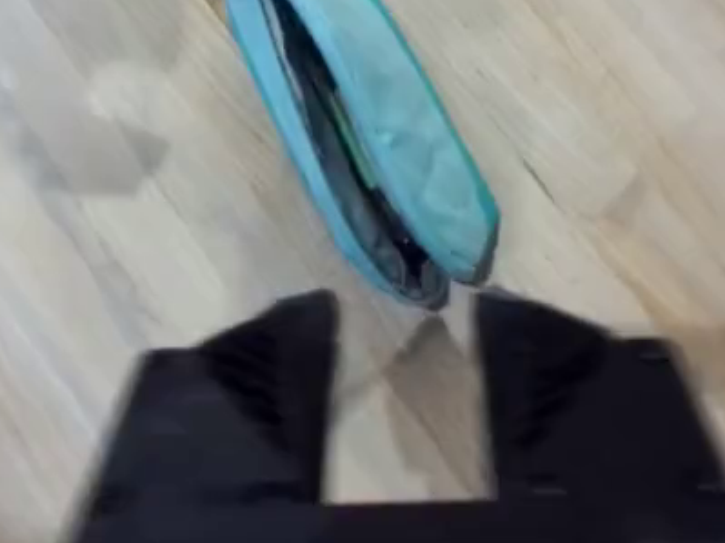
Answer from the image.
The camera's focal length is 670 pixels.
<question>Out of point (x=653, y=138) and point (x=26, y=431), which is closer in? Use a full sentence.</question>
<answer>Of the two, point (x=653, y=138) and point (x=26, y=431), the one nearest the camera is point (x=653, y=138).</answer>
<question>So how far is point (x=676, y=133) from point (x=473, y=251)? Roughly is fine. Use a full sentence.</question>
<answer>A string stretched from point (x=676, y=133) to point (x=473, y=251) would measure 6 inches.</answer>
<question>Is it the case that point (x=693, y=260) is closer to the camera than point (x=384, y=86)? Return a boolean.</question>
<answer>false</answer>
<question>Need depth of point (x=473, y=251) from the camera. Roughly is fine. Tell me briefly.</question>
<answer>The depth at point (x=473, y=251) is 12 inches.</answer>
